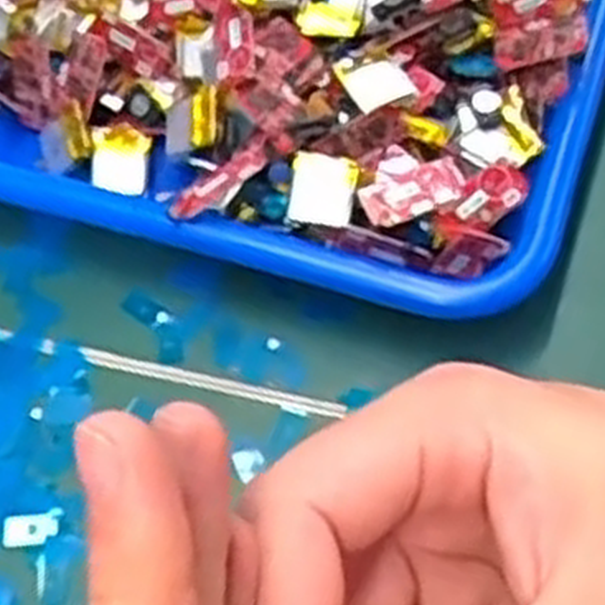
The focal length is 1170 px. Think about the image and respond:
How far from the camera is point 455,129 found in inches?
14.46

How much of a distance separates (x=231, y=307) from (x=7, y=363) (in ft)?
0.227

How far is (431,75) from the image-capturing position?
14.21 inches

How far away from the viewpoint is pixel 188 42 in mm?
387

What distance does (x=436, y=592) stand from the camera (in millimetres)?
236

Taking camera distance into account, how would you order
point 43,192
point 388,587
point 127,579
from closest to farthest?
point 127,579, point 388,587, point 43,192

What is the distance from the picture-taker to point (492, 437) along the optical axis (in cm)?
21.6

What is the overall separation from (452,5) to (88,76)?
122 millimetres

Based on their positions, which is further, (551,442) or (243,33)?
(243,33)

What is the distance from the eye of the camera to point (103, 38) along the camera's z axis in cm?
38.5

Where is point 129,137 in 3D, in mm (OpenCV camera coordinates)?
(-56, -54, 384)

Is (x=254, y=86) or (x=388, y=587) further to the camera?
(x=254, y=86)

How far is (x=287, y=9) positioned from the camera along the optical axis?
14.44 inches

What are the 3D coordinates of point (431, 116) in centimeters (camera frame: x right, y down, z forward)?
(4.1, -5.9, 36.6)

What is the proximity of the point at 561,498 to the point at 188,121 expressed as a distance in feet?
0.680

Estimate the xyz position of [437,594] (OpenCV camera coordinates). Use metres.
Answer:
(0.027, 0.057, 0.236)

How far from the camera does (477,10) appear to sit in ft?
1.219

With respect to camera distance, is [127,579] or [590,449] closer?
[127,579]

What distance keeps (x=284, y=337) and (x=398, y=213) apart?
0.182 ft

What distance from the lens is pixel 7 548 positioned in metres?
0.341

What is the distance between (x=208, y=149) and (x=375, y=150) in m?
0.054

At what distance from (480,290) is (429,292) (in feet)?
0.049

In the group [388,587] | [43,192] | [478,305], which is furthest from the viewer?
[43,192]
